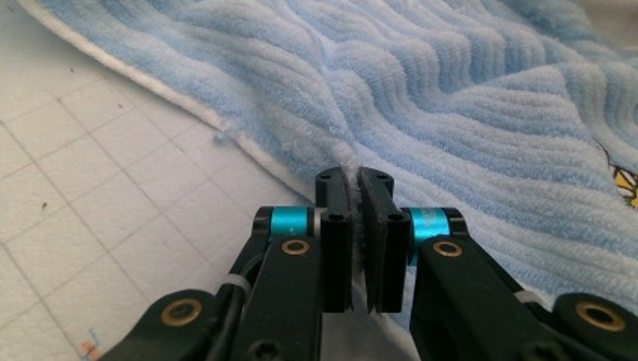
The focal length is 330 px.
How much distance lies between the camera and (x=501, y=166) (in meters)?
0.122

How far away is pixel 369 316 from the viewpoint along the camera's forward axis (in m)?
0.091

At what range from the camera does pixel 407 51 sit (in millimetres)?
153

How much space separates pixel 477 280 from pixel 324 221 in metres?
0.033

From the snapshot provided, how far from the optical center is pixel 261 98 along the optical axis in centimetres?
12.5

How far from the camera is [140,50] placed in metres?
0.140

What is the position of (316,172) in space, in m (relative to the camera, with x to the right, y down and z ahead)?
(-0.001, -0.003, 0.107)

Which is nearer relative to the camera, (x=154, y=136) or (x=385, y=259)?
(x=385, y=259)

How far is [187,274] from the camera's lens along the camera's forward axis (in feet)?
0.334

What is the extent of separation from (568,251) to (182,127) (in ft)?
0.466

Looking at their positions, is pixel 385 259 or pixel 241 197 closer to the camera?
pixel 385 259

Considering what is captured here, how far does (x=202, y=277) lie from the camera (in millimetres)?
102

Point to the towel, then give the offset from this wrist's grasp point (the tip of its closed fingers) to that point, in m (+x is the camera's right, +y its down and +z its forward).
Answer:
[453,113], offset (0.050, -0.037, 0.031)

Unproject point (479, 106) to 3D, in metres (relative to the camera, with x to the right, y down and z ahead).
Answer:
(0.071, -0.033, 0.145)

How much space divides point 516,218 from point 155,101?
14.5 cm

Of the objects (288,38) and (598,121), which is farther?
(598,121)

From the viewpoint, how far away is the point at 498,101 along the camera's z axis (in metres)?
0.146

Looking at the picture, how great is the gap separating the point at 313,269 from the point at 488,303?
31mm
